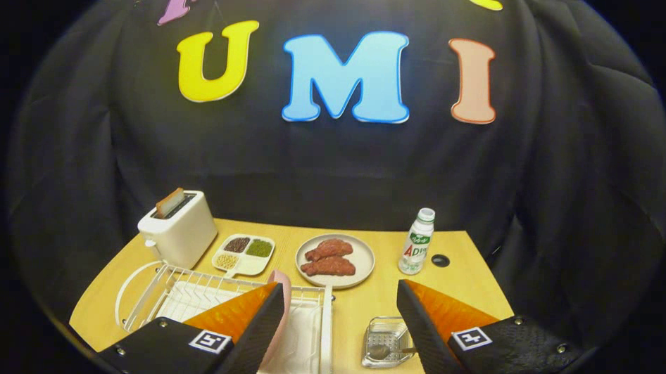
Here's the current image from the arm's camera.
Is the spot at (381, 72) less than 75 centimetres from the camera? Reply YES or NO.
YES
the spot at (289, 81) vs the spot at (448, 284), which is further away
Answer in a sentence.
The spot at (289, 81), it's more distant.
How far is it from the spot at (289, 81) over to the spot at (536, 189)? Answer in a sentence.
It comes to 88.4 centimetres.
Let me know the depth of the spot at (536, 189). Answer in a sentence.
The spot at (536, 189) sits about 56.3 centimetres away.
